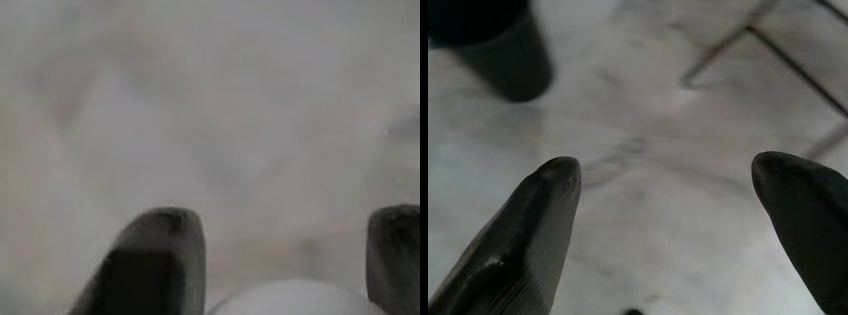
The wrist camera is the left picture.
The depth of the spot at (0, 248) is 30.2 in.
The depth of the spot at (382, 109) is 30.5 in.
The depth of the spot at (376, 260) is 3.5 in.
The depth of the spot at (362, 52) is 31.1 in.
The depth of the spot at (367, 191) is 29.5 in.
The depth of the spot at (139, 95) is 31.3 in.
